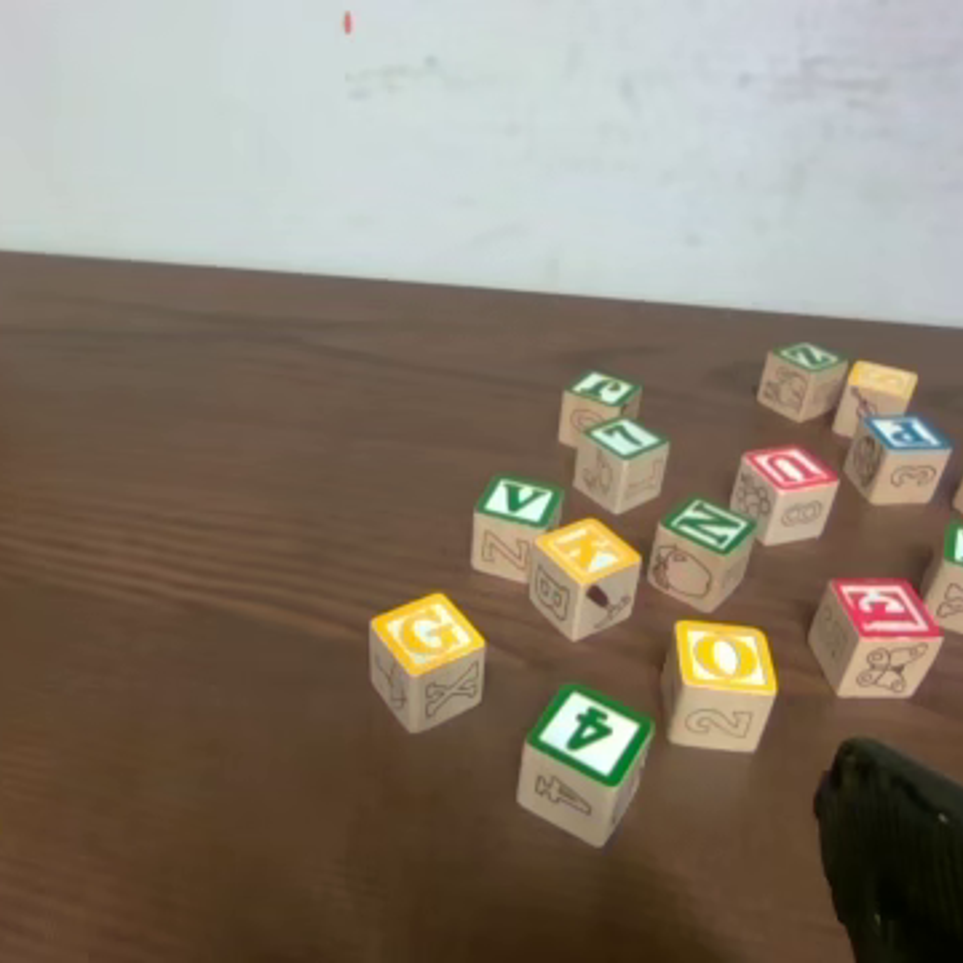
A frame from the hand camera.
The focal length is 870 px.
How far from the camera would you say the green block located at (592, 734) is (millimetres)? Return JSON. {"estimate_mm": 260}
Planning a pinch grasp on the green block located at (592, 734): how wide is it (millimetres)? Return JSON. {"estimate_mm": 30}
